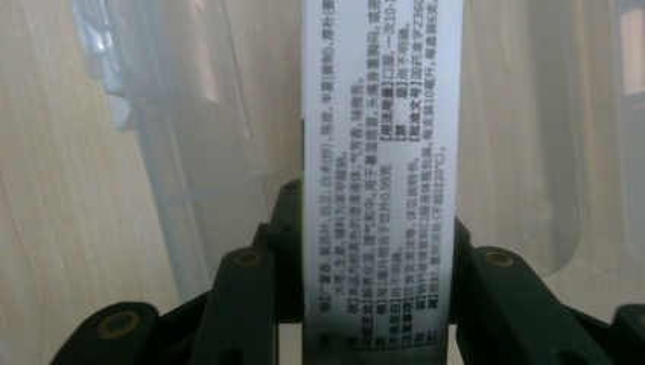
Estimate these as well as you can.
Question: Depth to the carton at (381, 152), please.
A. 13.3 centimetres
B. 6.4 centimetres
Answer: B

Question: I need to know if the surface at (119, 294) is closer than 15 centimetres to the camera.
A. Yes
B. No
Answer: B

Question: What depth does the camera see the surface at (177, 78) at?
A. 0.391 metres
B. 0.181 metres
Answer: B

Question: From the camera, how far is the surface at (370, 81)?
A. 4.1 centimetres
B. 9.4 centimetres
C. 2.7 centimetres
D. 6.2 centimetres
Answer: D

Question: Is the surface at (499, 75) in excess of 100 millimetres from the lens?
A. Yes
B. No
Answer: A

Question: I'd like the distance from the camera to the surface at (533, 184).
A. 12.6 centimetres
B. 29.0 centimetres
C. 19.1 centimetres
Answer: C

